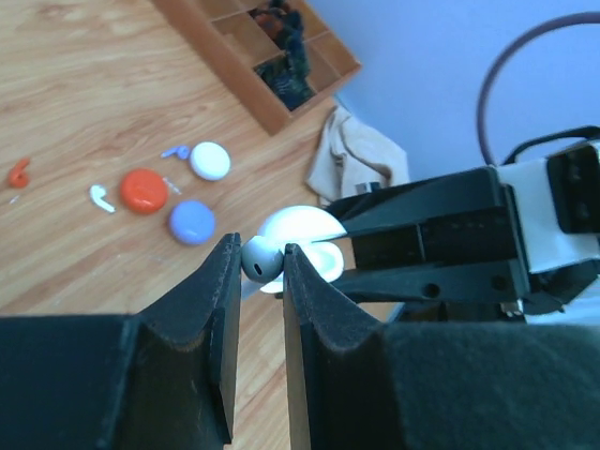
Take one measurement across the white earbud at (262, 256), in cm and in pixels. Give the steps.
Real span ≈ 1.7 cm
Endpoints: (262, 236), (262, 283)
Span in pixels = 283 - 236 = 47 px
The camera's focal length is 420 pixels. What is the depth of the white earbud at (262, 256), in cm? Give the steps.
Distance = focal length * real span / span in pixels = 420 * 1.7 / 47 = 15.2 cm
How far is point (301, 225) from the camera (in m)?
0.196
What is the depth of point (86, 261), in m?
0.385
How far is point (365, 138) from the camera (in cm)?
66.7
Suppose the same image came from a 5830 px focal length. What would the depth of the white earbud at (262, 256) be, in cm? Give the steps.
Distance = focal length * real span / span in pixels = 5830 * 1.7 / 47 = 210.9 cm
